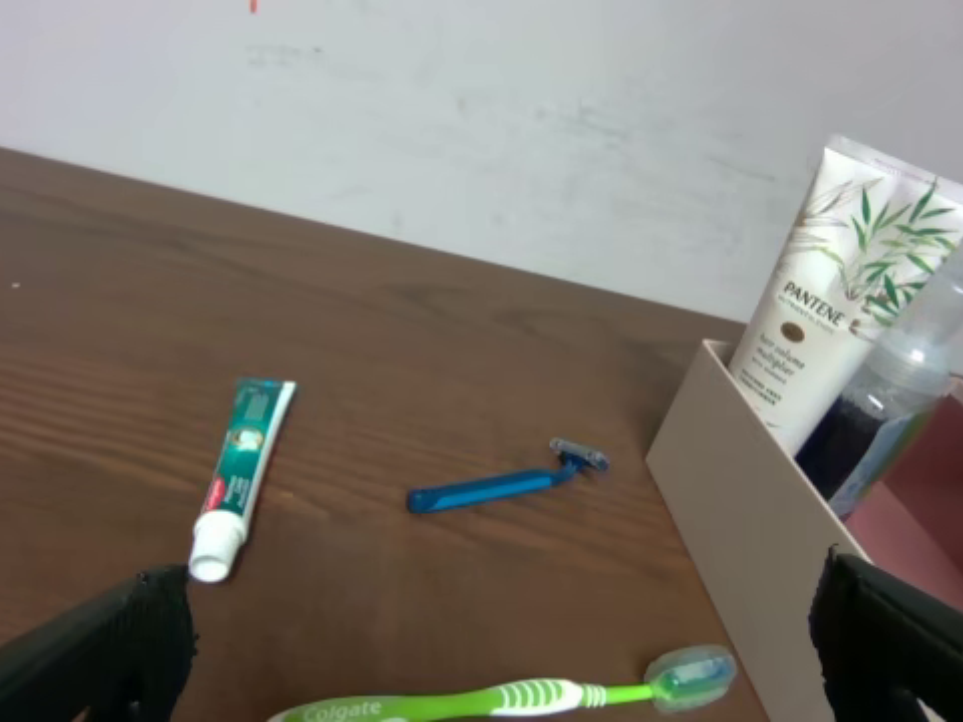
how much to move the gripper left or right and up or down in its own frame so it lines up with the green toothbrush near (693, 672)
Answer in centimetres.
8.5 centimetres right, 16.3 centimetres down.
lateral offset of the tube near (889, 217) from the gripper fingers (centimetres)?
17.4 centimetres right.
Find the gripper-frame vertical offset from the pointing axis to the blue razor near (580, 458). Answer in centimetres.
15.2 centimetres down.
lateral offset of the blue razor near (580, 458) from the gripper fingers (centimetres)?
5.4 centimetres right.
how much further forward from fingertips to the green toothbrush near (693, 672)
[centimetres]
11.5 centimetres.
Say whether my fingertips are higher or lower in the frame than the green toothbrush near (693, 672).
Higher.
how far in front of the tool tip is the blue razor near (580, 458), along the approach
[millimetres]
256 millimetres.
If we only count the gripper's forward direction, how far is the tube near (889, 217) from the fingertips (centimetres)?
21.0 centimetres.
